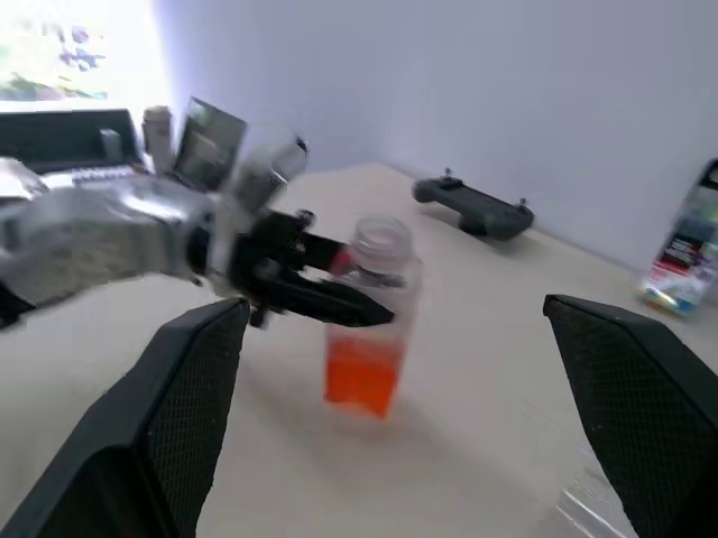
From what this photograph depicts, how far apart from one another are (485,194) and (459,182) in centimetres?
5.3

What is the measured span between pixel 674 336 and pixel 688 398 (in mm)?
15

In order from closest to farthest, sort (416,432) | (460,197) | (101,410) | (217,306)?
(101,410) → (217,306) → (416,432) → (460,197)

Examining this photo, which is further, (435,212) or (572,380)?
(435,212)

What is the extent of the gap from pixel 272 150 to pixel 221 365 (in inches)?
7.86

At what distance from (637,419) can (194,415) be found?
0.07m

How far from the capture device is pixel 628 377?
7.3cm

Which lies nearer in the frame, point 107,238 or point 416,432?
point 107,238

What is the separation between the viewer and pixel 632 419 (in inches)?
2.83

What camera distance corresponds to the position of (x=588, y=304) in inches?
3.60

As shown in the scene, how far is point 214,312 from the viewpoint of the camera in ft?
0.28

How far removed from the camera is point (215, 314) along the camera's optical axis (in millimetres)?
85

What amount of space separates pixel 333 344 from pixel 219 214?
11.7 cm

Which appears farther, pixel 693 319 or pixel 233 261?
pixel 693 319

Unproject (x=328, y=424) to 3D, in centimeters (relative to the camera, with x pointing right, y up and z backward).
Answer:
(-2.2, -13.0, -36.9)

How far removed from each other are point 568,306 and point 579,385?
0.02m

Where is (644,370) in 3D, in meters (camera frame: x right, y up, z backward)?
(0.046, -0.016, -0.069)

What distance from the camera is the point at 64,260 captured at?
287 millimetres

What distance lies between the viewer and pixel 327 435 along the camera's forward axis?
0.36 meters

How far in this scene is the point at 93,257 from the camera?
29.2cm

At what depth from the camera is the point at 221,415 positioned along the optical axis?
0.08 m

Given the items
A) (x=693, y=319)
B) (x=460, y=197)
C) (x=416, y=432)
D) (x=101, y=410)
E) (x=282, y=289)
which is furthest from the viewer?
(x=460, y=197)

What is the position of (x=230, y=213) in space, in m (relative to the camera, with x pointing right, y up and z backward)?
(-0.078, 0.035, -0.279)
